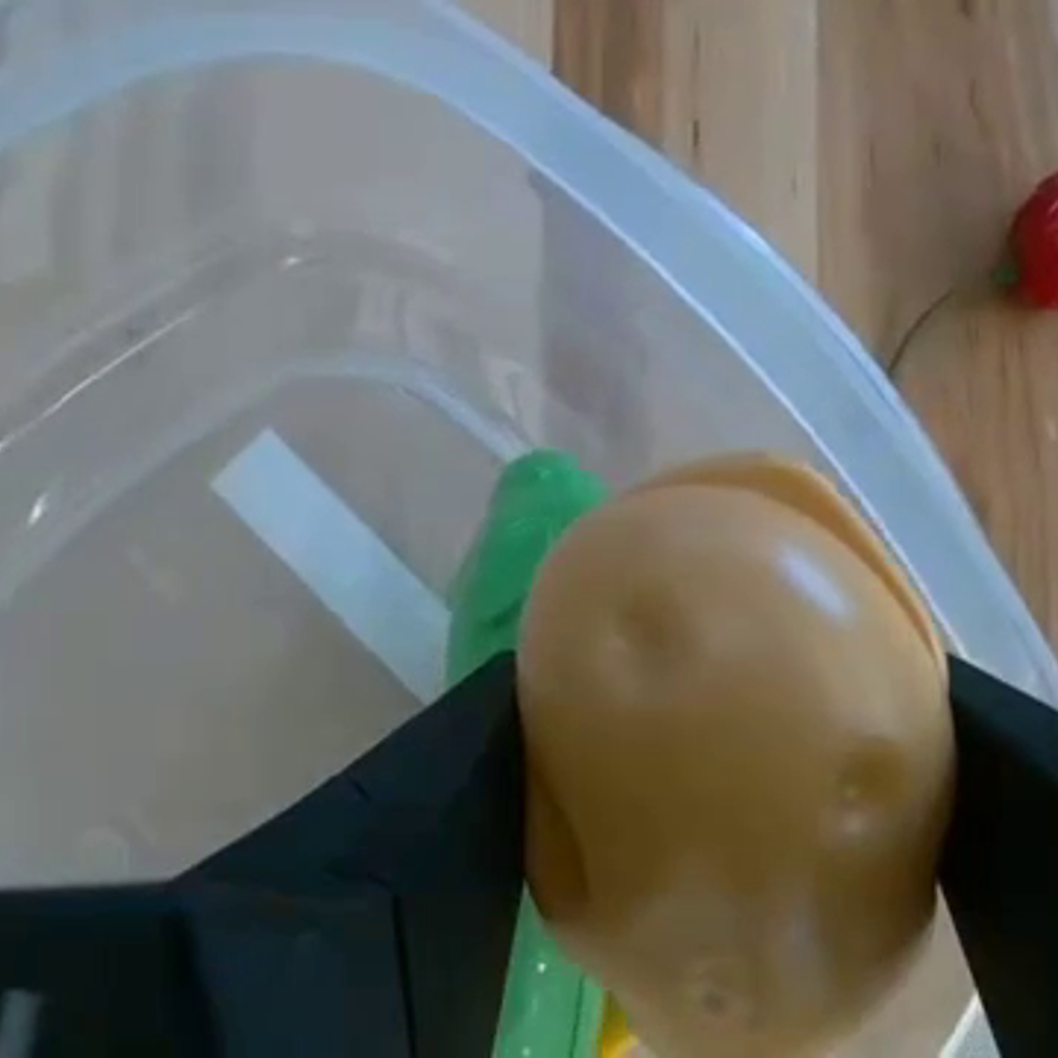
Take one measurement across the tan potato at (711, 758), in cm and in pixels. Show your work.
Real size ≈ 3.8 cm
Opposite edges: (529, 767), (949, 747)
Size in pixels = √((949 − 529)² + (767 − 747)²) = 420 px
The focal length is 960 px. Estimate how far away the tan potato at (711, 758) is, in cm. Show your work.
Distance = focal length × real size / size in pixels = 960 × 3.8 / 420 = 8.7 cm
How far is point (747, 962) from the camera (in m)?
0.08
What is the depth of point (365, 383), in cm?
14.4
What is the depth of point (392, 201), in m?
0.15
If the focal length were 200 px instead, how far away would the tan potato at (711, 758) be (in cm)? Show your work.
Distance = focal length × real size / size in pixels = 200 × 3.8 / 420 = 1.8 cm
